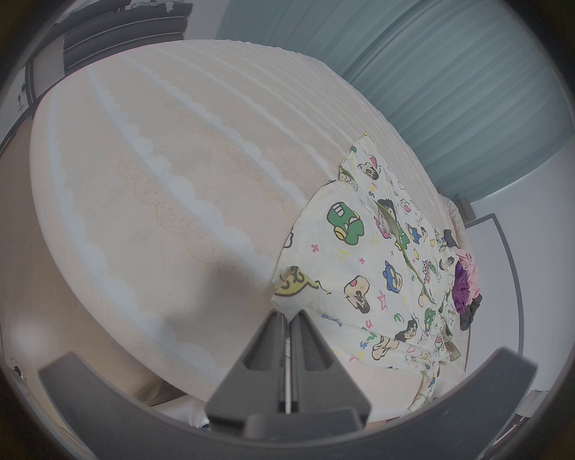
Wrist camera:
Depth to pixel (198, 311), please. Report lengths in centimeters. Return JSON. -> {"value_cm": 8.0}
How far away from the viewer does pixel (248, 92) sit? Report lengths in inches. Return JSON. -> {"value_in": 7.3}
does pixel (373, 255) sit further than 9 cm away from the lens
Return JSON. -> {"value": true}
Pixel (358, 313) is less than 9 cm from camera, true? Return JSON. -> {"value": false}
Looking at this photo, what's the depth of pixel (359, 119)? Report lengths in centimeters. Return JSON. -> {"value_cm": 40.6}
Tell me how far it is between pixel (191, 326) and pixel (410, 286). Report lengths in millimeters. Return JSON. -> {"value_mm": 290}
